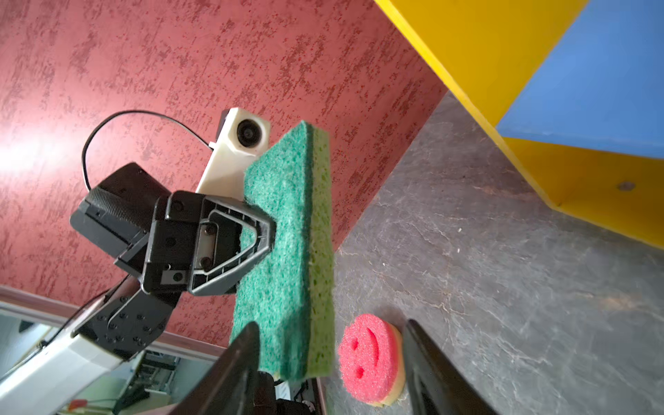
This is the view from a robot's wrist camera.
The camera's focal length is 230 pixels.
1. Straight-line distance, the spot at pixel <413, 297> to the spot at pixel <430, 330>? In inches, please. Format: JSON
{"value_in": 1.9}
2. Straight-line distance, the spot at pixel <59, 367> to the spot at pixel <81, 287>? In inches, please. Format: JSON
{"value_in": 17.5}
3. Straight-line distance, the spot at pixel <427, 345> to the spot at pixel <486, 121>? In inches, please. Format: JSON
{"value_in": 7.3}
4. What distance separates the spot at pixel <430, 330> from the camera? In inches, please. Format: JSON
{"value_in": 11.9}
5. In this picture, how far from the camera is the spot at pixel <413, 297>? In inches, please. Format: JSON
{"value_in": 13.6}
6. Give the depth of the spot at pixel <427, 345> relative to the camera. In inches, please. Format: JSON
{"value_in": 2.8}
